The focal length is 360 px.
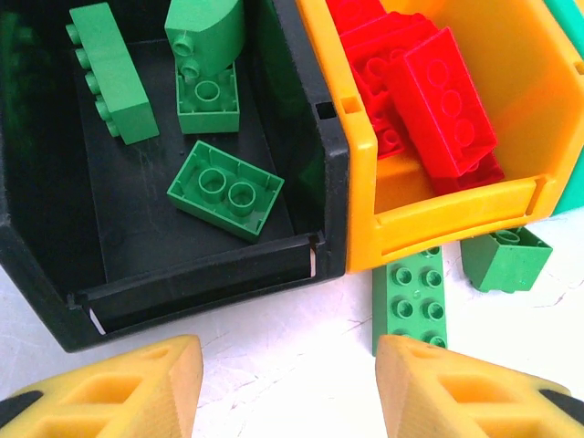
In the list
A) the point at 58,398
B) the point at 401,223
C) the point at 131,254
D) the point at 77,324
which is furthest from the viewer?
the point at 131,254

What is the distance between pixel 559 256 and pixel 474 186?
0.085m

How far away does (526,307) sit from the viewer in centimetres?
20.8

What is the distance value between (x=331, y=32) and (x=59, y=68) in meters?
0.137

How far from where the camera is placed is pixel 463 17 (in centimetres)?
20.4

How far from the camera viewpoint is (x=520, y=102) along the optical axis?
0.183m

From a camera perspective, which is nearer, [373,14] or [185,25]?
[185,25]

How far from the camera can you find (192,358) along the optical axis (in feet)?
0.275

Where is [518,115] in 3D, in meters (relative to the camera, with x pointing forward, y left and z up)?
(0.185, -0.121, 0.055)

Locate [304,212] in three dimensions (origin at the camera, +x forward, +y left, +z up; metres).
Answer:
(0.169, -0.008, 0.004)

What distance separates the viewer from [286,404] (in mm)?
173

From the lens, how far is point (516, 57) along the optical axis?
17.9 cm

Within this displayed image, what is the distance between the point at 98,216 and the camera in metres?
0.183

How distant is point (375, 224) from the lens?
0.152 metres

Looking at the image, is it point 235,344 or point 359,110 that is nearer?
point 359,110

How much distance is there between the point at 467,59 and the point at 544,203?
9.2 cm

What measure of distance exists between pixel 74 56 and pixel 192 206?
12.1cm

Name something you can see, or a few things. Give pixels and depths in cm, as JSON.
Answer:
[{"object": "small block", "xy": [506, 258], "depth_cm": 18.5}, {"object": "black bin", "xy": [211, 284], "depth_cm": 14.7}, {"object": "orange bin", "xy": [456, 214], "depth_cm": 17.0}]
